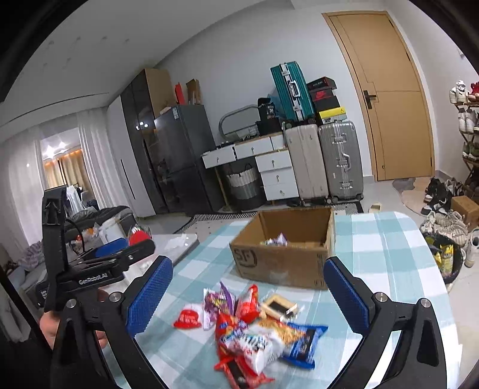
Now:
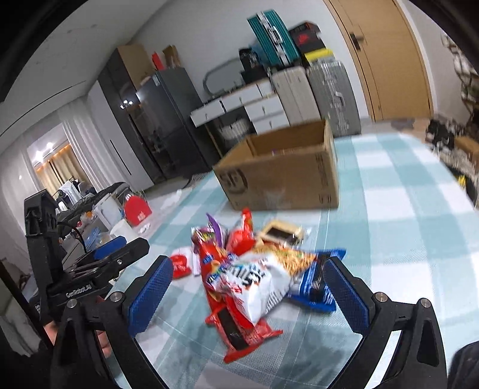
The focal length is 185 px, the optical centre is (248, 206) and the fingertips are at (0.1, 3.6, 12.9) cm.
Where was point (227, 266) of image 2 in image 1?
[240, 333]
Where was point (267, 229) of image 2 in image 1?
[269, 302]
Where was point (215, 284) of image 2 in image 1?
[228, 343]
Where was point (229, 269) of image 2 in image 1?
[242, 336]
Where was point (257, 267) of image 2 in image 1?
[264, 339]
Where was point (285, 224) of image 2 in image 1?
[284, 300]
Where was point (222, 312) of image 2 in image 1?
[231, 363]
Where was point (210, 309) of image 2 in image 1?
[218, 359]
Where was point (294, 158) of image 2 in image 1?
[299, 252]
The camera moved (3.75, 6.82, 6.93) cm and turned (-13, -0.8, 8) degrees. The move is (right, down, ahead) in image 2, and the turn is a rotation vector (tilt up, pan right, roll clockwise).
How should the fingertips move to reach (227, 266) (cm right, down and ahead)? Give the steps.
Same point in image 1: (240, 333)
Lens distortion: too large to triangulate
Estimated depth: about 19.2 cm
Right of the camera: about -2.2 cm
Down from the camera: about 6.5 cm
Offset = (right, down, depth) - fingertips = (-2.2, 6.5, 19.2) - (0.1, 3.6, 12.9) = (-2.3, 2.9, 6.3) cm
Between the fingers? no
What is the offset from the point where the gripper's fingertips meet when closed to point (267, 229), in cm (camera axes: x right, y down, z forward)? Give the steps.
Same point in image 1: (269, 302)
Lens distortion: too large to triangulate
Estimated depth: about 29.3 cm
Right of the camera = (x - centre x) * depth / focal length = (267 - 248) * 29.3 / 185 = 3.0 cm
Down from the camera = (y - centre y) * depth / focal length = (229 - 206) * 29.3 / 185 = 3.6 cm
Offset = (right, down, depth) - fingertips = (3.0, 3.6, 29.3) - (0.1, 3.6, 12.9) = (2.9, 0.0, 16.4) cm
Between the fingers? no
